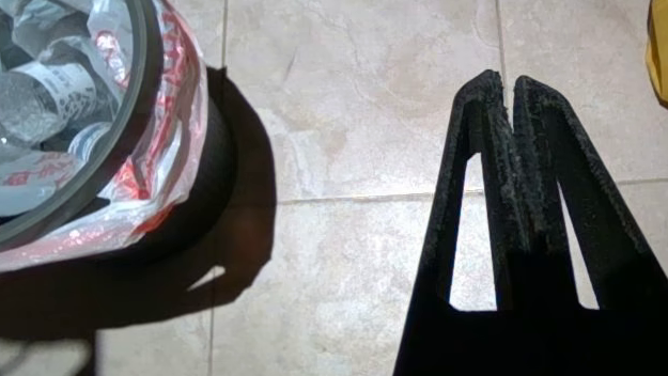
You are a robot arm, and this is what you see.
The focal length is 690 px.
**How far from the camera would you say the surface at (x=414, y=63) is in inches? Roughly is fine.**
29 inches.

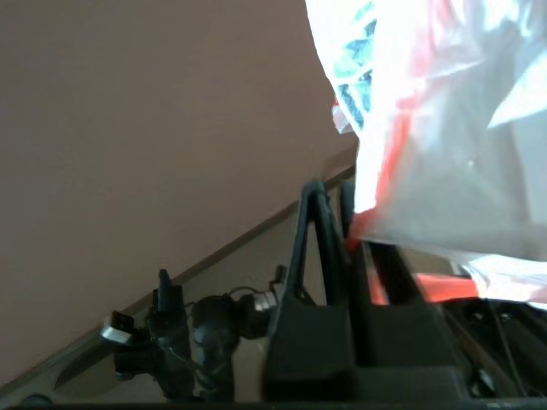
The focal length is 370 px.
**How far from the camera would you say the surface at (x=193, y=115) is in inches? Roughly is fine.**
27 inches.

